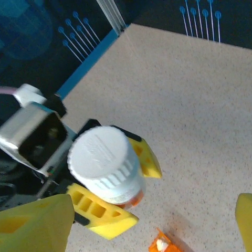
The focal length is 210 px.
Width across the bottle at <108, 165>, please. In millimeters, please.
40 mm
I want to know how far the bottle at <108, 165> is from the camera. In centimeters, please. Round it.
13 cm
